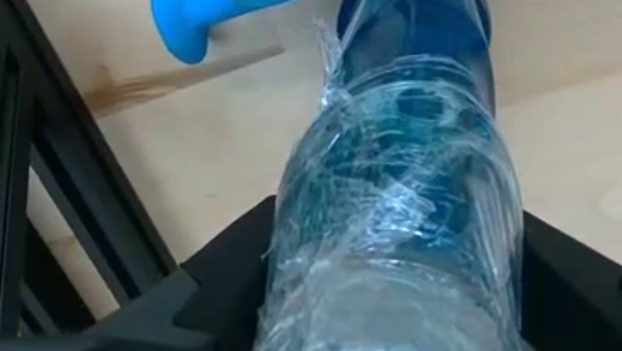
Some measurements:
For this image, determine the depth of point column 91, row 79. -> 8.4 inches
distance camera point column 275, row 262 -> 3.0 inches
Can you tell how far point column 36, row 196 is from the camera? -> 9.4 inches
Work out how far point column 576, row 293 is from the camera's viewpoint. -> 2.7 inches
